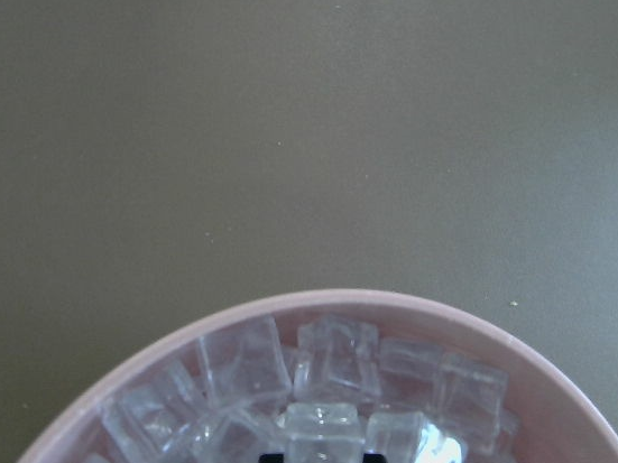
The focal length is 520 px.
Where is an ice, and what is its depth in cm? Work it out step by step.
Location: (324, 432)
Opposite edges: (288, 436), (362, 436)
Apparent size = 362 - 288 = 74 px
Real size ≈ 2.3 cm
Distance from the camera = focal length · real size / apparent size = 520 · 2.3 / 74 = 16.2 cm
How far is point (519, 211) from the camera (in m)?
0.264
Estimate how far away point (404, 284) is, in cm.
24.7
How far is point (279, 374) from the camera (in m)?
0.170
